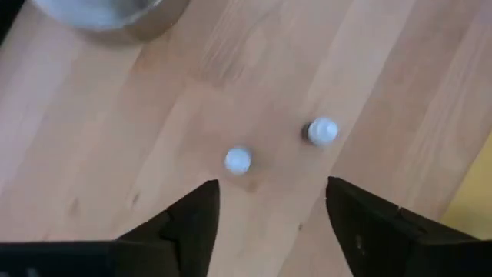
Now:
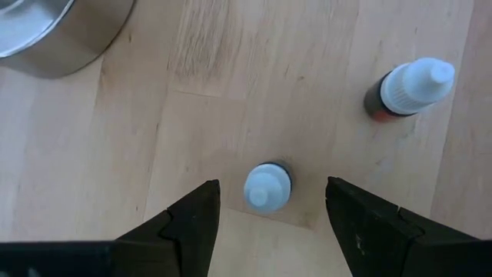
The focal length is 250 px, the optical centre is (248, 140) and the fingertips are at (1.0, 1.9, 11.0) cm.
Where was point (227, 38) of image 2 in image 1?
[235, 64]
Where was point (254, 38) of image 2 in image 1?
[252, 71]
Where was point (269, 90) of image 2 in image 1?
[252, 105]
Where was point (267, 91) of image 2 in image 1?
[251, 105]
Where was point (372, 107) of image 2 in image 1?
[304, 134]
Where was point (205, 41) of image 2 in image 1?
[220, 61]
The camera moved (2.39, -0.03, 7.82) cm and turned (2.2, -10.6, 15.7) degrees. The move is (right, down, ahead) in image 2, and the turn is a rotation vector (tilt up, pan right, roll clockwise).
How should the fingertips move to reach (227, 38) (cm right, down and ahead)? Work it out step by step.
In image 1: (235, 64)
Lens distortion: small
Corrected for the turn = (235, 64) rotated by (-2.2, 10.6, -15.7) degrees = (262, 74)
Parallax in y = 74 - 38 = 36 px
Pixels from centre = 74 - 140 = -66 px
Depth = (focal length × move down - pixels from centre × move ahead) / parallax = (250 × (-0.03) - (-66) × 7.82) / 36 = (-7.5 - (-516.12)) / 36 = 508.62 / 36 = 14.1 cm
Right of the camera = (x - centre x) × depth / focal length = (227 - 248) × 14.1 / 250 = -1.2 cm
Down from the camera = (y - centre y) × depth / focal length = (38 - 140) × 14.1 / 250 = -5.8 cm
From the fingertips = (right, down, depth) - fingertips = (-1.2, -5.8, 14.1) - (1.0, 1.9, 11.0) = (-2.2, -7.7, 3.1) cm
Between the fingers? no
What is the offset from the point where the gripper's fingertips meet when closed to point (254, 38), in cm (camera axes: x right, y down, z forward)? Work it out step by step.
In image 1: (252, 71)
Lens distortion: small
Corrected for the turn = (252, 71) rotated by (-2.2, 10.6, -15.7) degrees = (280, 75)
Parallax in y = 75 - 38 = 37 px
Pixels from centre = 75 - 140 = -65 px
Depth = (focal length × move down - pixels from centre × move ahead) / parallax = (250 × (-0.03) - (-65) × 7.82) / 37 = (-7.5 - (-508.3)) / 37 = 500.8 / 37 = 13.5 cm
Right of the camera = (x - centre x) × depth / focal length = (254 - 248) × 13.5 / 250 = 0.3 cm
Down from the camera = (y - centre y) × depth / focal length = (38 - 140) × 13.5 / 250 = -5.5 cm
From the fingertips = (right, down, depth) - fingertips = (0.3, -5.5, 13.5) - (1.0, 1.9, 11.0) = (-0.7, -7.4, 2.5) cm
Between the fingers? no
